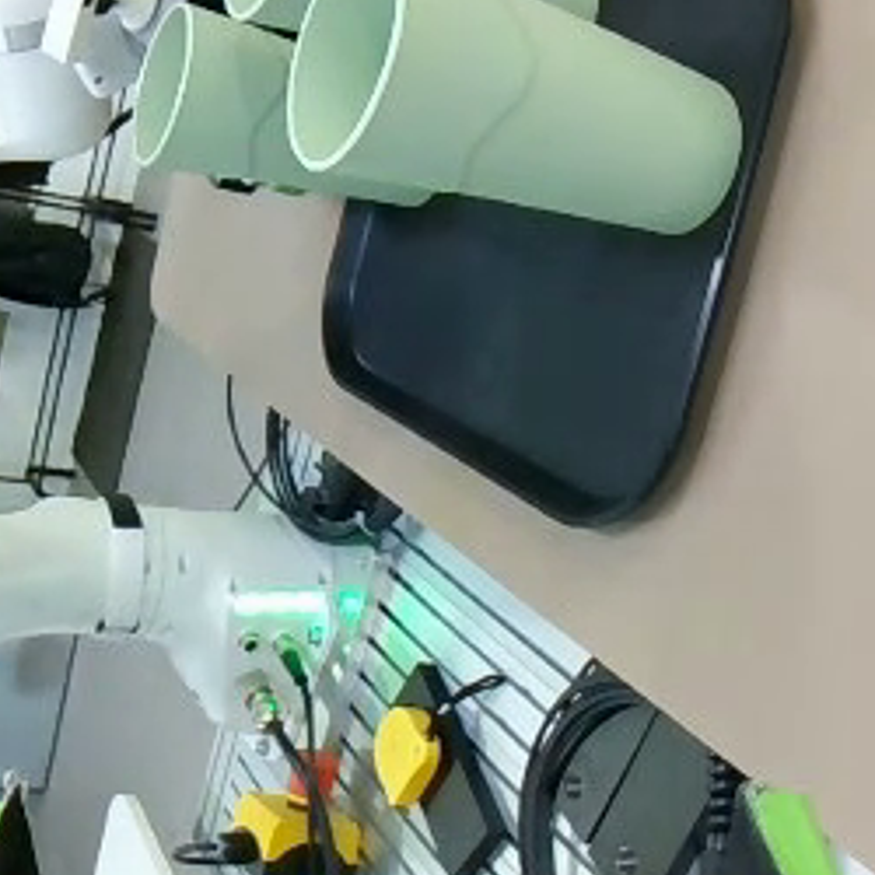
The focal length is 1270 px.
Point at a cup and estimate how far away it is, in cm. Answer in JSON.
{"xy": [435, 78], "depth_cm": 39.5}
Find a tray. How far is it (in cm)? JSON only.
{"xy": [530, 341], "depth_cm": 58.2}
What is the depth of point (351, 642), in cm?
99.6
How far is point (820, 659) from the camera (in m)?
0.405
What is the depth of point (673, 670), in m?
0.469
